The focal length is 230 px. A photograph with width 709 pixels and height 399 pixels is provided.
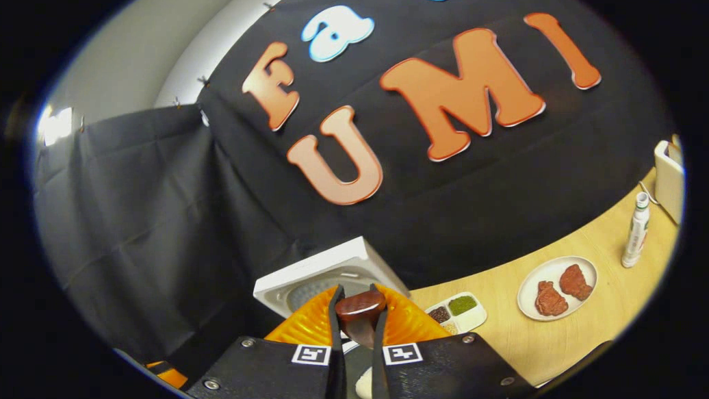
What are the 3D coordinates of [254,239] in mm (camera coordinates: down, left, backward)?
(182, 393, -795)

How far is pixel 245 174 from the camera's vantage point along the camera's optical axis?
34.36 inches

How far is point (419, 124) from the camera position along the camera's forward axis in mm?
533

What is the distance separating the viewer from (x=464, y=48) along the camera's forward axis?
1.233 ft

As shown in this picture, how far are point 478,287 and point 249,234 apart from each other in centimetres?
82.4

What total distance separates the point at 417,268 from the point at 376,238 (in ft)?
0.687

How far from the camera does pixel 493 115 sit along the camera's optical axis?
1.435ft

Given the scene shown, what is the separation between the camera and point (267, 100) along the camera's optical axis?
2.240 feet

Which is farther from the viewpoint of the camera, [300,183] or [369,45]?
[300,183]

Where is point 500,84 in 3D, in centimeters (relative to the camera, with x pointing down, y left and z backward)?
(-32.1, -37.0, -38.6)

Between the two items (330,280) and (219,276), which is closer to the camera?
(330,280)

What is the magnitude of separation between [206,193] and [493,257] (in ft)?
3.552

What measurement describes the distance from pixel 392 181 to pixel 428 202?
0.421 feet

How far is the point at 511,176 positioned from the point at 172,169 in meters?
1.162

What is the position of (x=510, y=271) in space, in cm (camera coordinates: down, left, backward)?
(23.8, -43.8, -47.4)

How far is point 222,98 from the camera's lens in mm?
773

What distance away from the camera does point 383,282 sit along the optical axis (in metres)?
0.273

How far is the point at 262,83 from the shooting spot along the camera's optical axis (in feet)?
2.164

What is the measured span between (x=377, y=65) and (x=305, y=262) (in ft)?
1.867

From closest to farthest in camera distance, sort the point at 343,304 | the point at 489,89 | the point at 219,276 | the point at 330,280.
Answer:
the point at 343,304
the point at 330,280
the point at 489,89
the point at 219,276

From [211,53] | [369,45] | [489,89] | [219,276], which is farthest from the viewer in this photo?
[211,53]

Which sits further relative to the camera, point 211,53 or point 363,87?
point 211,53

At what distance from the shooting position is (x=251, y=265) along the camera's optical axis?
2.373 feet
